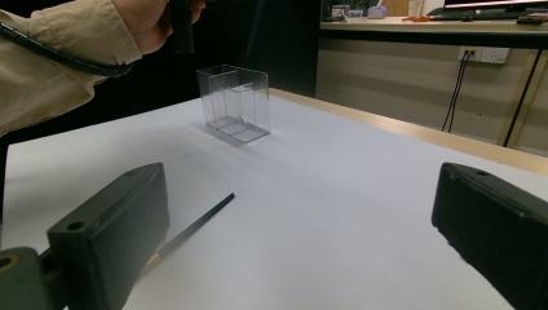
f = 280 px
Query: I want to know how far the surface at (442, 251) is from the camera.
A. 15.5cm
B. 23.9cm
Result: B
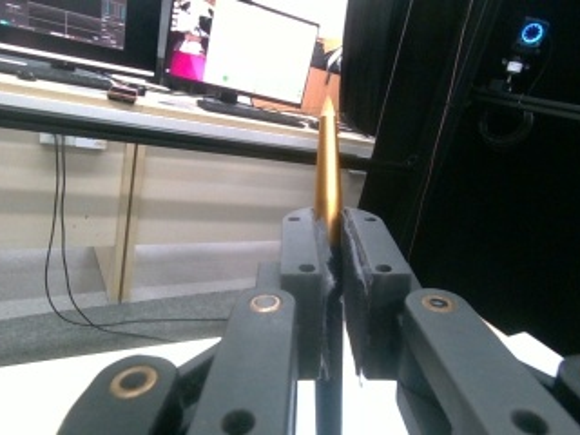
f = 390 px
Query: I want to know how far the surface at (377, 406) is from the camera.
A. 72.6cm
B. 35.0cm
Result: B
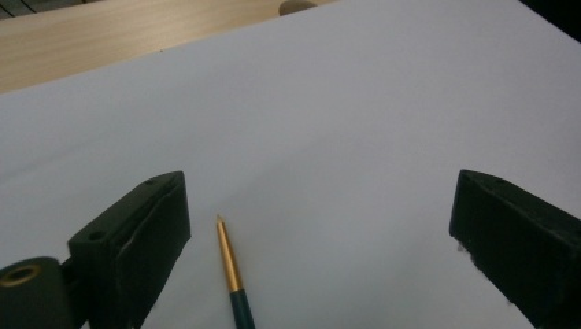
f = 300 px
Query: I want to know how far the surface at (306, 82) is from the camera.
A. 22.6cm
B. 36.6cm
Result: A
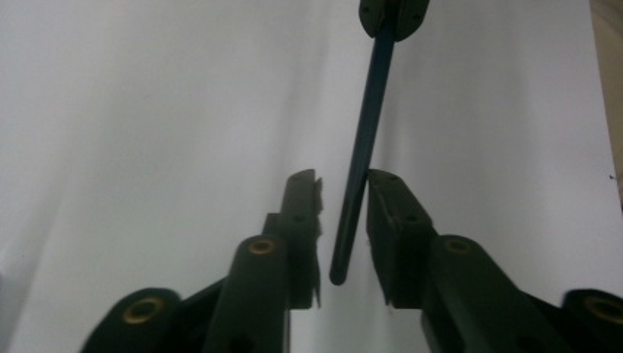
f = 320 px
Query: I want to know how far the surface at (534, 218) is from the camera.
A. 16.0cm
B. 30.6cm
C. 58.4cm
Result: A
